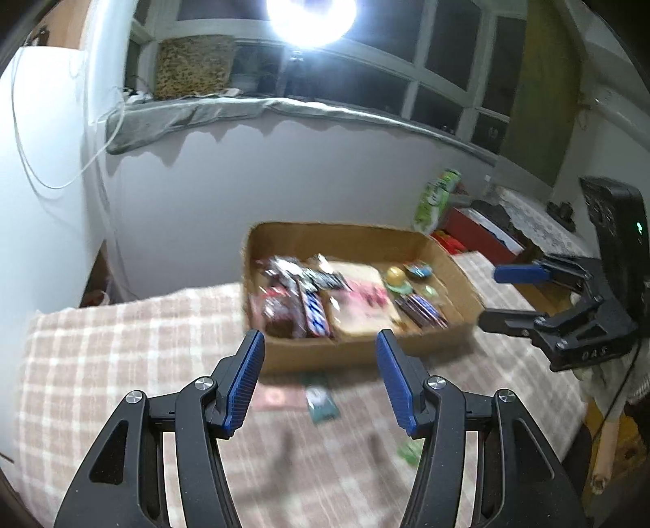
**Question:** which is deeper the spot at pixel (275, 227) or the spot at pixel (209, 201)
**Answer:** The spot at pixel (209, 201)

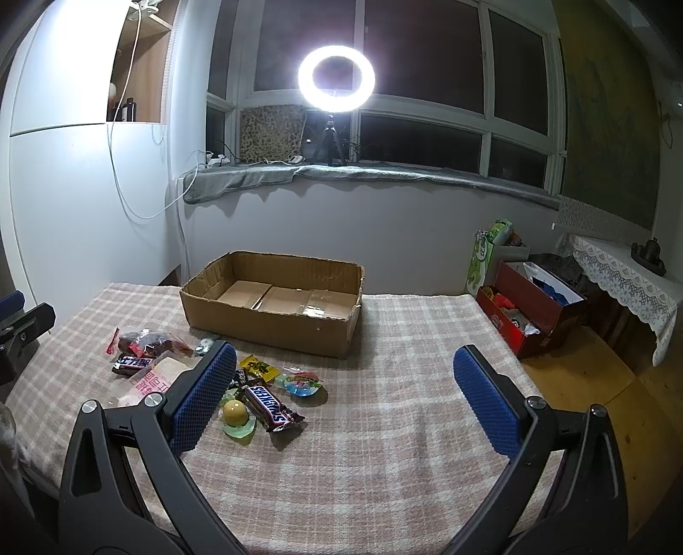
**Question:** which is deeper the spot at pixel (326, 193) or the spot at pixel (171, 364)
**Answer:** The spot at pixel (326, 193)

